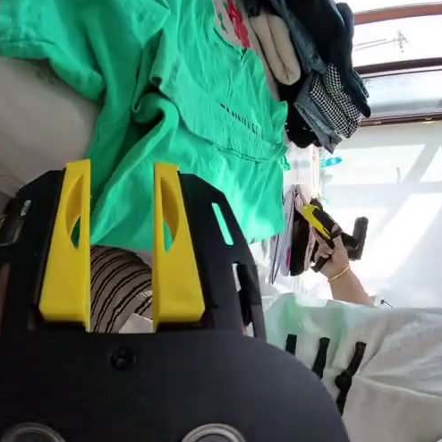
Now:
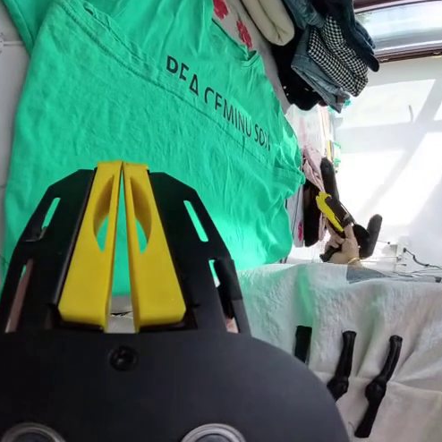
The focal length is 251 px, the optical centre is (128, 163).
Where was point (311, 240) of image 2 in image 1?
[297, 269]
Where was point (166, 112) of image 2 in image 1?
[209, 88]
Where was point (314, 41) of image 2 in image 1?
[316, 84]
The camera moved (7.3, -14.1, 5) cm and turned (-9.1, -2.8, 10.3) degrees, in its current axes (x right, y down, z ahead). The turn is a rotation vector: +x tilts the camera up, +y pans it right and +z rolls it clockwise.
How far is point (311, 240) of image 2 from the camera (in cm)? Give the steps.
Match in image 1: (297, 269)
Lens distortion: too large to triangulate
Depth by eye ≈ 85.2 cm
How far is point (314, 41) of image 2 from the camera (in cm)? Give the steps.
Match in image 1: (316, 84)
Lens distortion: too large to triangulate
Depth by eye ≈ 58.3 cm
